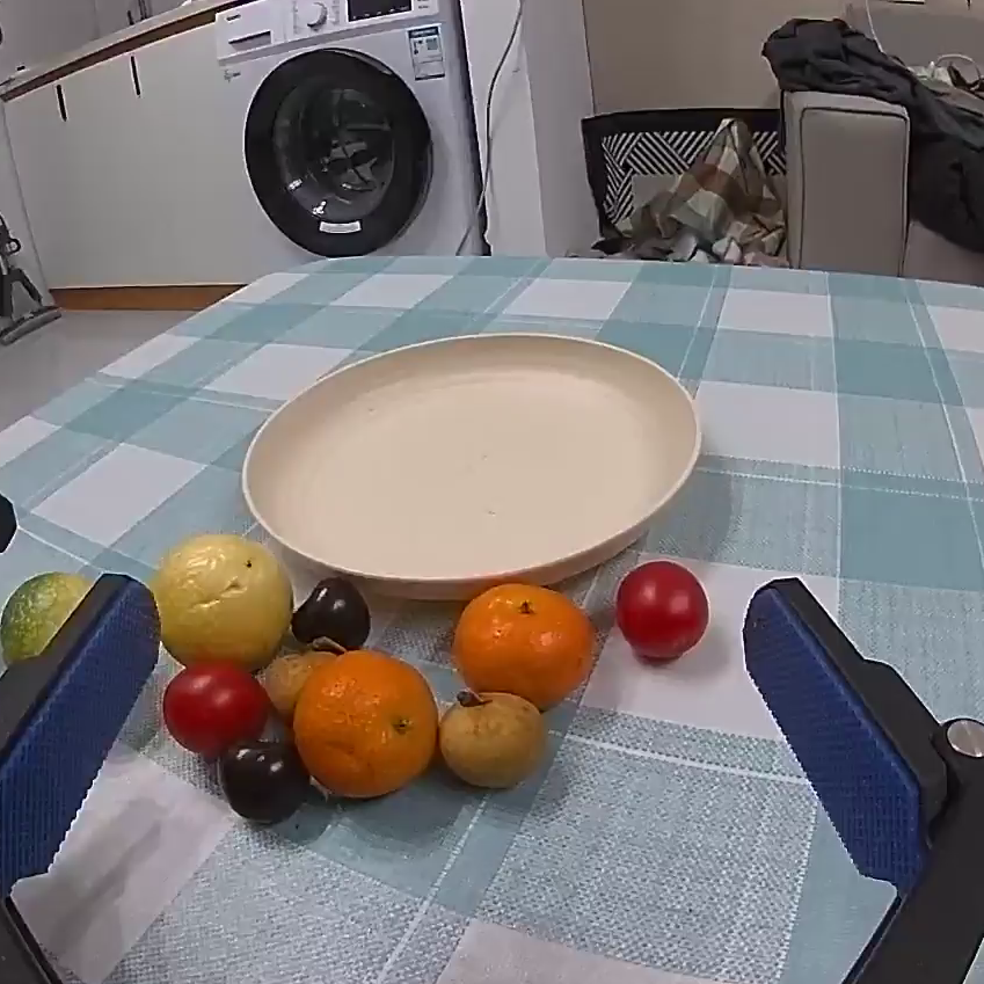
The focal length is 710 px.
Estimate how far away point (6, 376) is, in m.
1.816
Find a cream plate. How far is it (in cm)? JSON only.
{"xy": [460, 465], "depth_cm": 31.9}
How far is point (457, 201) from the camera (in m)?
1.440
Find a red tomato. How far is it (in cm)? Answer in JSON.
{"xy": [660, 595], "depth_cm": 20.0}
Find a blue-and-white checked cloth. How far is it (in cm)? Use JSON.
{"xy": [647, 919], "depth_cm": 13.1}
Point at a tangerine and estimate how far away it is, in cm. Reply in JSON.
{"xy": [524, 642], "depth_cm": 18.6}
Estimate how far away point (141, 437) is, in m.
0.395
